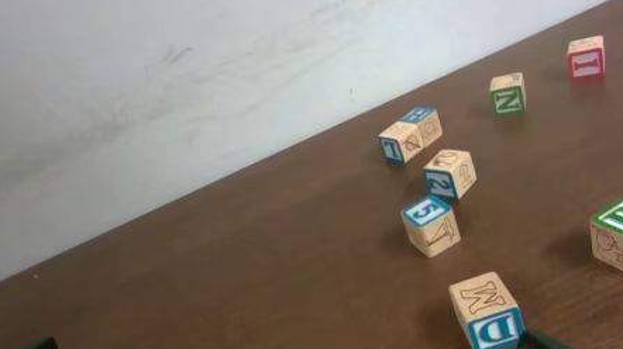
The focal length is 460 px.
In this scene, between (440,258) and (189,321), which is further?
(189,321)

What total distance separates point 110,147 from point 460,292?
1.622 ft

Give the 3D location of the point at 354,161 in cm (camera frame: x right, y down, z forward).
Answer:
(4.8, -1.5, 53.0)

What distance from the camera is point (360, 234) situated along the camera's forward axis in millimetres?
412

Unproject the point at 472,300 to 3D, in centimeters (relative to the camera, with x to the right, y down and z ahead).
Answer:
(9.3, 7.3, 26.6)

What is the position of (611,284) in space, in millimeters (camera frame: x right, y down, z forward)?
(179, 66, 276)

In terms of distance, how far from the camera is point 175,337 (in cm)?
38.4

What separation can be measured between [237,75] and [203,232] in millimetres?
208

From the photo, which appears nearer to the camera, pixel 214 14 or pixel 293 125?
pixel 214 14

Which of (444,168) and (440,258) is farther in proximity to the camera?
(444,168)

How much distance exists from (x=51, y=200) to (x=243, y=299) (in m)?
0.380

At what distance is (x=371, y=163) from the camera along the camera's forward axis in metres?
0.513

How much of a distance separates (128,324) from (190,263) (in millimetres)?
86

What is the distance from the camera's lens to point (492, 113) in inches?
19.84

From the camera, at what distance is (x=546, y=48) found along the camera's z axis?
58.9cm

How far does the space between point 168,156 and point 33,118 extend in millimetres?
173

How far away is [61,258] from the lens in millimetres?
621

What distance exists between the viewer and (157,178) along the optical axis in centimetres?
62.8

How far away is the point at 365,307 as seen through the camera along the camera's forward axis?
0.334 meters

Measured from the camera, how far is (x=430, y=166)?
403mm

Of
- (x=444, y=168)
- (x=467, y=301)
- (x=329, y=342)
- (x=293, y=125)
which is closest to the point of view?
(x=467, y=301)

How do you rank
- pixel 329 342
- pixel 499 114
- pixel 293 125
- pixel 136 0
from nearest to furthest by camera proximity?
1. pixel 329 342
2. pixel 499 114
3. pixel 136 0
4. pixel 293 125

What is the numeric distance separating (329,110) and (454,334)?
0.400 meters
